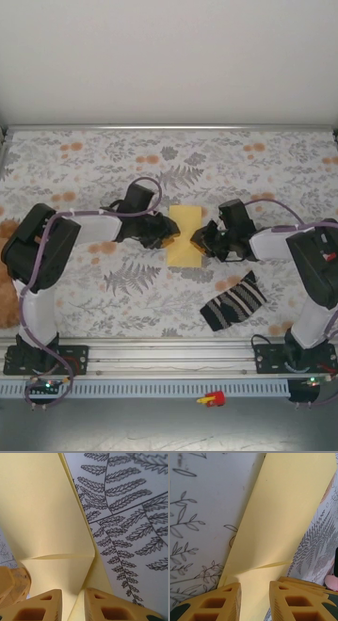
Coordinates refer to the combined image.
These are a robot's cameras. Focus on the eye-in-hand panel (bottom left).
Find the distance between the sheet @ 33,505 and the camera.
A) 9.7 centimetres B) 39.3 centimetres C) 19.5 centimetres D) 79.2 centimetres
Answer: A
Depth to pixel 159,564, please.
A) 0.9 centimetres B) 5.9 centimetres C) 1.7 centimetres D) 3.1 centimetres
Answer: B
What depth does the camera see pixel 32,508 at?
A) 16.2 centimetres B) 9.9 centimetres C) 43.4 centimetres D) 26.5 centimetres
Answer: B
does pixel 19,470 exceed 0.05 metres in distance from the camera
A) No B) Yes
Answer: B
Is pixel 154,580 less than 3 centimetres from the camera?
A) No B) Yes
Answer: A
